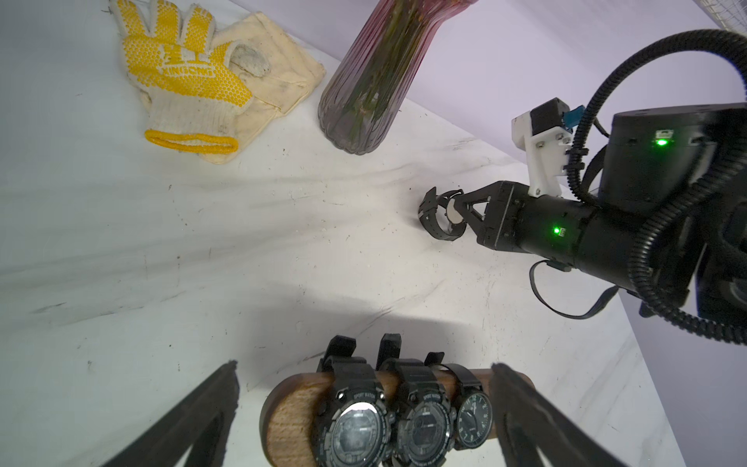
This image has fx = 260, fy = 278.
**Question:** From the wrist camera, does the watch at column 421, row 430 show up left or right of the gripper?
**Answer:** right

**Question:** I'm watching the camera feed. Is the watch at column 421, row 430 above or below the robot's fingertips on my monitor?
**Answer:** below

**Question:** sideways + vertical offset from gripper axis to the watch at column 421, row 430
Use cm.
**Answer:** right: 3.7 centimetres / down: 10.9 centimetres

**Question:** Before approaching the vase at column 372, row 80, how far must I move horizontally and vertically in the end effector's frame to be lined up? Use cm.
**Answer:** right: 0.6 centimetres / up: 9.6 centimetres

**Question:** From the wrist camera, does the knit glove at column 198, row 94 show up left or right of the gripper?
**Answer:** left

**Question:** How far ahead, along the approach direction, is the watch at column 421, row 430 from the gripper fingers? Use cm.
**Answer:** 4.1 centimetres

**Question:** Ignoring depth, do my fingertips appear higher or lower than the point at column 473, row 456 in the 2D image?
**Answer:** higher

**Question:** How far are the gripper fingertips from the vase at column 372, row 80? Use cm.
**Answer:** 29.8 centimetres

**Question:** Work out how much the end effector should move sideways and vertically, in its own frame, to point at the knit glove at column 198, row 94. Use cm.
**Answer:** left: 17.7 centimetres / up: 8.2 centimetres

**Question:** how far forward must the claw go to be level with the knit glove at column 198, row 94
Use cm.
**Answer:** 24.4 centimetres

